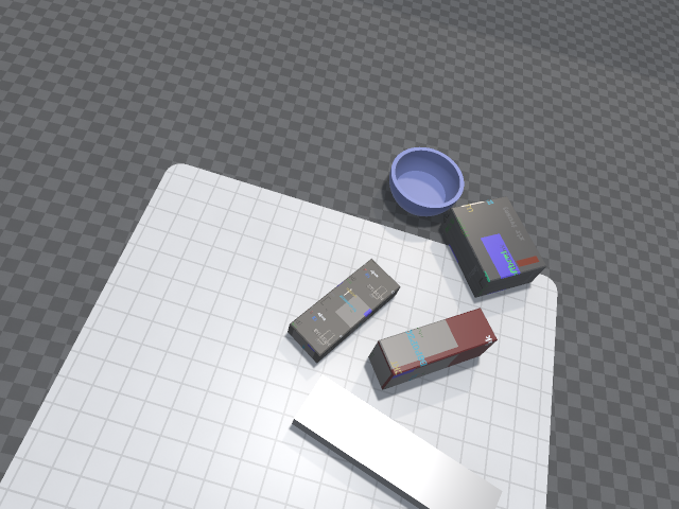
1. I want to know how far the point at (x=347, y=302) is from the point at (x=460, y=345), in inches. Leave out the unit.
3.2
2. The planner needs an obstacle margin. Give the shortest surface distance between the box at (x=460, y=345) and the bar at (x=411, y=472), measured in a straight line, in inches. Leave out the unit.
0.7
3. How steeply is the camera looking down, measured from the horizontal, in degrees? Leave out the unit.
59
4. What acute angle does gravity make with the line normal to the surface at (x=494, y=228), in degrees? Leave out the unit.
0
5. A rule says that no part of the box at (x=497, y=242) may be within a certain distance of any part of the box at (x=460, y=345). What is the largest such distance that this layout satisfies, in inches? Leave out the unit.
1.0
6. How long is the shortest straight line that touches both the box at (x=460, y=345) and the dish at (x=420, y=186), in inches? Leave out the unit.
3.5
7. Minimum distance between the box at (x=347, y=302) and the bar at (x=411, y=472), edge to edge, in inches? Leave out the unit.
0.5
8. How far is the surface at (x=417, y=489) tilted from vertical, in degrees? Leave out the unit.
90
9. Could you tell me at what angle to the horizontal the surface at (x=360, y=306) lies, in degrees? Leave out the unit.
0
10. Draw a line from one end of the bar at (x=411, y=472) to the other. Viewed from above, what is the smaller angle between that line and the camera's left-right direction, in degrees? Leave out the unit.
31
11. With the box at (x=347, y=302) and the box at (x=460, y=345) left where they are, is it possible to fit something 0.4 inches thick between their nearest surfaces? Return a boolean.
True
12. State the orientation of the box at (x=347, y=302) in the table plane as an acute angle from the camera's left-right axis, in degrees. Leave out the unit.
44
